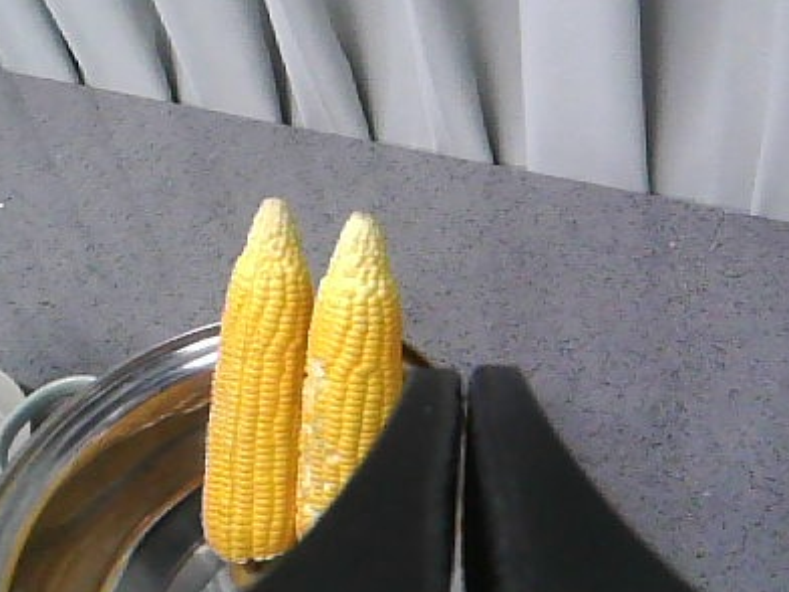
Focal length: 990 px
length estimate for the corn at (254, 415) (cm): 17.8
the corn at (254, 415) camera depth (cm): 48.0
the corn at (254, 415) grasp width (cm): 4.3
